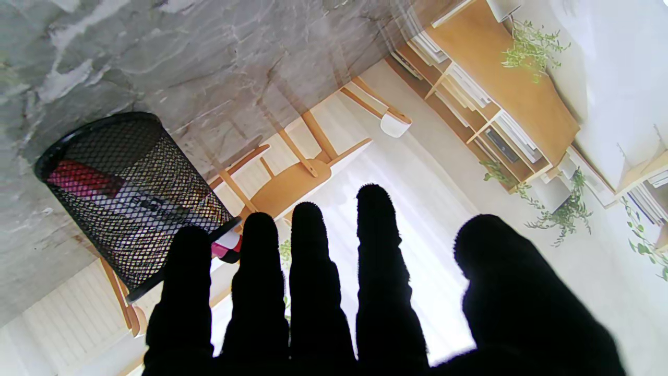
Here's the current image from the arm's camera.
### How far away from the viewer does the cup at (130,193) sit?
17.9 centimetres

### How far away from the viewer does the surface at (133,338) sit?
44.1 centimetres

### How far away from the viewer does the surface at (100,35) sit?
12.0 centimetres

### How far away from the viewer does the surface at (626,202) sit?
54.6 centimetres

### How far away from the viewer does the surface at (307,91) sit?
40.5 centimetres

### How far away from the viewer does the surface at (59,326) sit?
42.8 centimetres

